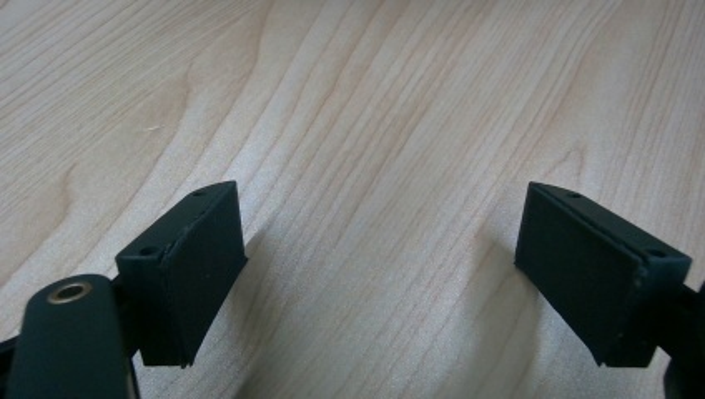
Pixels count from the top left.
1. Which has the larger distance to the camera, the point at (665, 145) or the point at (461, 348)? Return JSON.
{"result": "point at (665, 145)"}
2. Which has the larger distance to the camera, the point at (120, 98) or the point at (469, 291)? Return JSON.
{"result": "point at (120, 98)"}
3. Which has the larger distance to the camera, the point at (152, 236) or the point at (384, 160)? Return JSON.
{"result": "point at (384, 160)"}
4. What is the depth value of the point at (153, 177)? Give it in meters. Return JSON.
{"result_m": 0.114}
